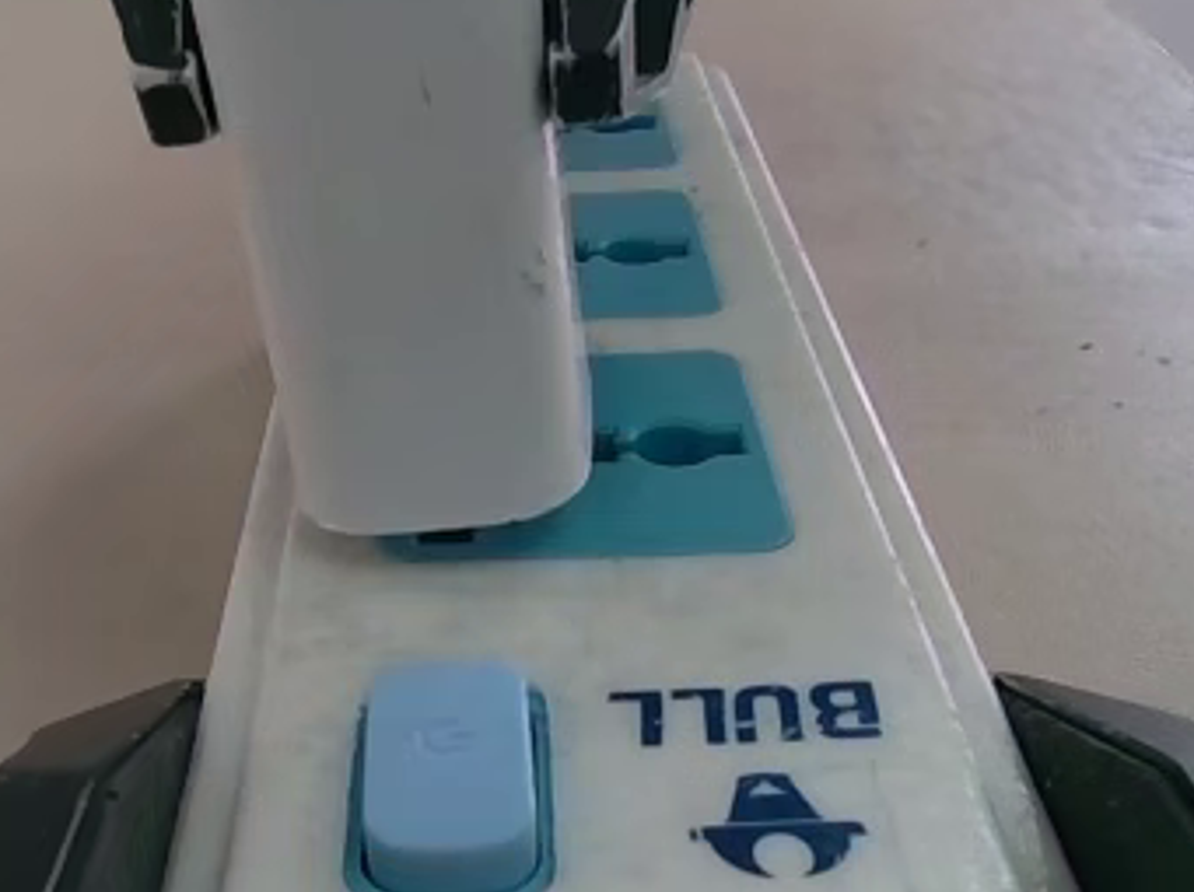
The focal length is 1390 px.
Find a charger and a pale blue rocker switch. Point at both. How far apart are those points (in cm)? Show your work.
Charger: at (393, 162), depth ≈ 8.8 cm
Pale blue rocker switch: at (449, 781), depth ≈ 8.5 cm
Offset in the image plane ≈ 3.9 cm
Depth offset = 8.8 - 8.5 = 0.3 cm
Distance = √(offset in the image plane² + depth offset²) = √(3.9² + 0.3²) = 3.9 cm
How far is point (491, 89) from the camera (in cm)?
8.5
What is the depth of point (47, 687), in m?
0.16
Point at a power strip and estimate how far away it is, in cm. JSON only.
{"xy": [618, 827], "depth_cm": 8.6}
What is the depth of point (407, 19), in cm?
8.2
